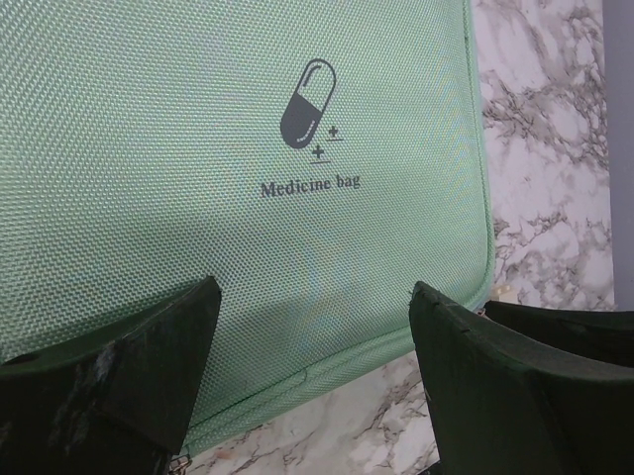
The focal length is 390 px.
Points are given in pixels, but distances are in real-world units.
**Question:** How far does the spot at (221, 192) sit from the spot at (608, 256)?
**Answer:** 0.651 m

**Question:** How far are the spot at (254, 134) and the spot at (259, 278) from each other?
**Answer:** 0.058 m

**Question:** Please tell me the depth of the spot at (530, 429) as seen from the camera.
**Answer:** 0.065 m

